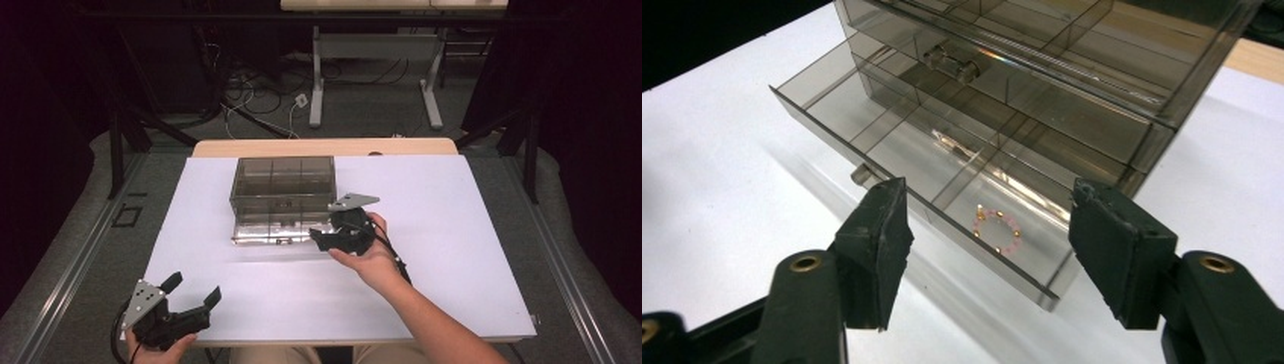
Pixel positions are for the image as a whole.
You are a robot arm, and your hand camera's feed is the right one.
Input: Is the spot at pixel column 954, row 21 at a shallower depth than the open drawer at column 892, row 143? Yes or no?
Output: Yes
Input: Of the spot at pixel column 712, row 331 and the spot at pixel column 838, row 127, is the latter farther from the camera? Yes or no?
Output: Yes
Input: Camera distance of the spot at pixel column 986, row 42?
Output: Approximately 16.5 cm
